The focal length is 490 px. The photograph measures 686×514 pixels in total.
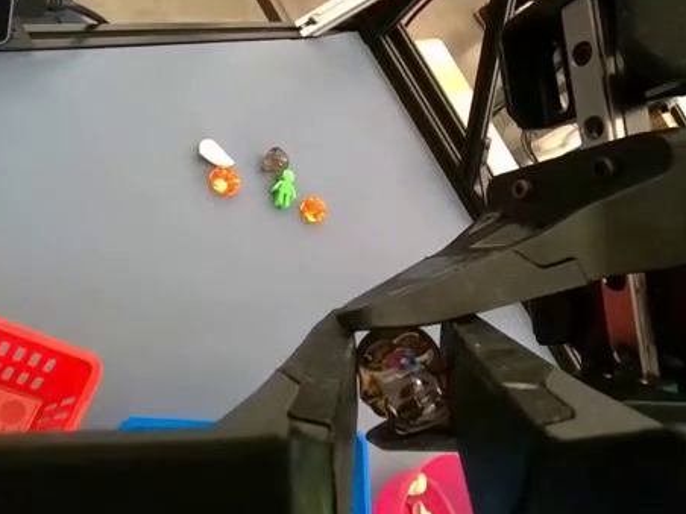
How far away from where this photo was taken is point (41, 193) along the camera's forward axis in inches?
12.00

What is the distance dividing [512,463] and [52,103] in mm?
367

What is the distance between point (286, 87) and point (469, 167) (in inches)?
9.25

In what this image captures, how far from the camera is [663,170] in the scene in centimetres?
10.3

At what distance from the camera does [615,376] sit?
133mm

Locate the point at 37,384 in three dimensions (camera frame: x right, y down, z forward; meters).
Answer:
(-0.156, 0.065, 0.250)

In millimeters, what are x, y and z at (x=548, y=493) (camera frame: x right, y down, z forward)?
(24, 28, 58)

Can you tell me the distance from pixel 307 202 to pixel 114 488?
1.321ft

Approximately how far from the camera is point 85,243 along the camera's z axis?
309 mm

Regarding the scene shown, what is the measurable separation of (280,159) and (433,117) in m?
0.26

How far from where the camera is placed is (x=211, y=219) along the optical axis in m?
0.37

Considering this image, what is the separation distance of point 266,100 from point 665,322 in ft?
1.32

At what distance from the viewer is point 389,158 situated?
54.7cm

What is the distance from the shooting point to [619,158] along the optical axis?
113mm

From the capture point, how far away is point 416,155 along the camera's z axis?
1.911 ft

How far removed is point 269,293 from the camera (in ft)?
1.25

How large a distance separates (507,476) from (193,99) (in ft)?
1.32

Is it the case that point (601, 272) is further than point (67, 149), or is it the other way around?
point (67, 149)

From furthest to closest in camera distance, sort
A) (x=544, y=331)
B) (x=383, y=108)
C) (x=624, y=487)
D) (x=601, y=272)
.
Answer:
1. (x=383, y=108)
2. (x=544, y=331)
3. (x=601, y=272)
4. (x=624, y=487)

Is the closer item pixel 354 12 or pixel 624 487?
pixel 624 487

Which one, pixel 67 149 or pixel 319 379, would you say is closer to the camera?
pixel 319 379

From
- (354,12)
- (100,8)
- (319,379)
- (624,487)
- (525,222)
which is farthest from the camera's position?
(354,12)

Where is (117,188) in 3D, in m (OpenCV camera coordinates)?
(-0.154, -0.047, 0.337)
